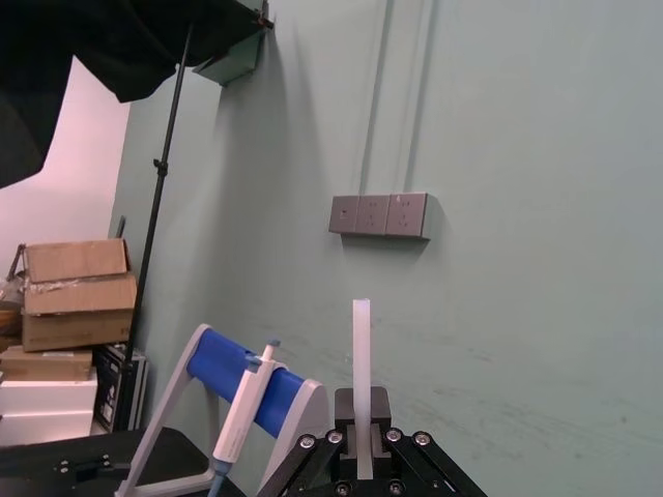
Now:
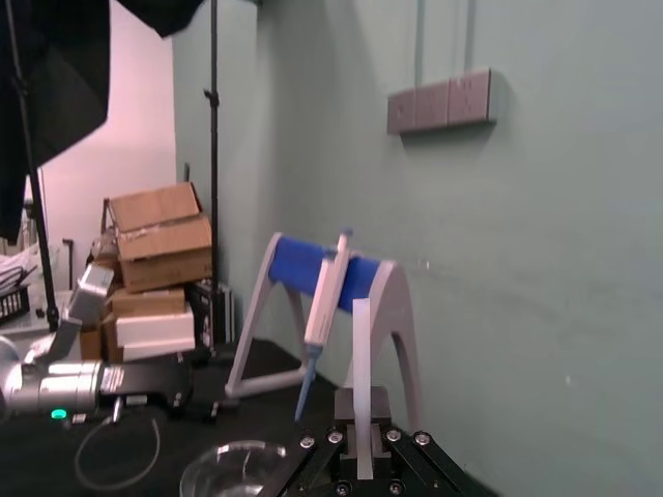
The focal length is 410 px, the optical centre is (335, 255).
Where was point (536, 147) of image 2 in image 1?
[461, 270]
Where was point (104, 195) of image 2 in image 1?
[21, 240]
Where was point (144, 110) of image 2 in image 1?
[88, 157]
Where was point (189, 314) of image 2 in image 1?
[92, 381]
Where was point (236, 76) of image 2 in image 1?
[191, 145]
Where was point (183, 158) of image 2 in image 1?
[121, 212]
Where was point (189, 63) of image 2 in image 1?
[145, 122]
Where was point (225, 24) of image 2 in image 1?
[188, 95]
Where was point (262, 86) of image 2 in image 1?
[215, 160]
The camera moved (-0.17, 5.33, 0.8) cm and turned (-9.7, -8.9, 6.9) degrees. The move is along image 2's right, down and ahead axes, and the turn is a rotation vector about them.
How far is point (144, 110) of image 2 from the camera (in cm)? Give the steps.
In image 1: (88, 157)
Lens distortion: small
With the camera's turn undone = (88, 157) rotated by (9.7, 8.9, -6.9) degrees = (145, 118)
Shift in y = 118 − 110 = 8 px, too small to triangulate
Estimated depth ≈ 244.0 cm
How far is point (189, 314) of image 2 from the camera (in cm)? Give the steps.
In image 1: (92, 381)
Lens distortion: small
With the camera's turn undone = (92, 381) rotated by (9.7, 8.9, -6.9) degrees = (190, 323)
Shift in y = 323 − 314 = 9 px, too small to triangulate
Estimated depth ≈ 178.2 cm
